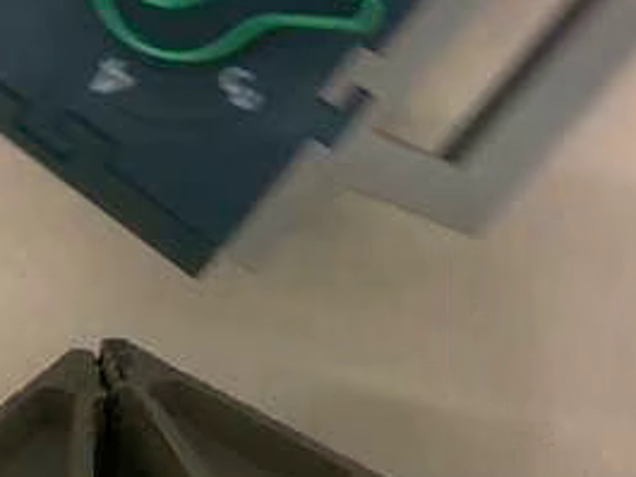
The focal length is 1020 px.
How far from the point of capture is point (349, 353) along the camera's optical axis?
36.3 centimetres

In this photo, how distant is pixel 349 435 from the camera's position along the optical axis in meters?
0.27

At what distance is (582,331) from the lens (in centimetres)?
36.9

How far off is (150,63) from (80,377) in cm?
14.3

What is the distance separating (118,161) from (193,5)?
47 mm

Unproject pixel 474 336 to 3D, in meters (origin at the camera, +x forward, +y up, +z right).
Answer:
(0.365, -0.032, 0.048)

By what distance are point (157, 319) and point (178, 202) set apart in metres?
0.10

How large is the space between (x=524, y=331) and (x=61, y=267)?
15.5cm

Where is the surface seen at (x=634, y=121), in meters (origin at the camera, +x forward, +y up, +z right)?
(0.355, 0.037, 0.095)

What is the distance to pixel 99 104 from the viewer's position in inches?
9.92

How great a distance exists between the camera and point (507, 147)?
0.26 meters

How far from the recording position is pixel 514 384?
0.37m

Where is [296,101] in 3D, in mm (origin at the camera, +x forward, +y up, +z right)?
(257, 34, -6)

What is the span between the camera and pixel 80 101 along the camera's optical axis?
252 millimetres

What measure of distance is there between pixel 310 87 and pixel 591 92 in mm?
64

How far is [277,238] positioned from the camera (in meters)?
0.27

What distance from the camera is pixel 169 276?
0.35m

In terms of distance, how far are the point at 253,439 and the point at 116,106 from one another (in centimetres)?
16.3
